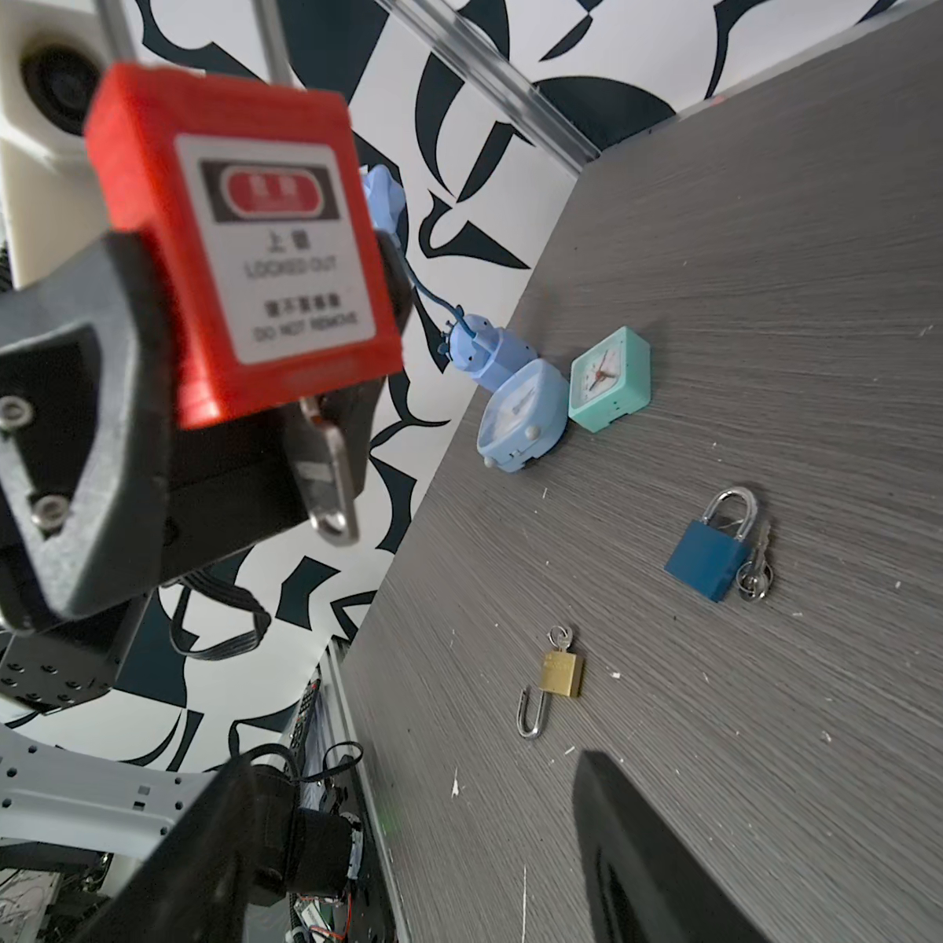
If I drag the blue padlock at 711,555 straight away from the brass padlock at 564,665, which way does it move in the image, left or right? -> Right.
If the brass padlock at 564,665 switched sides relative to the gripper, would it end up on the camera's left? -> Yes.
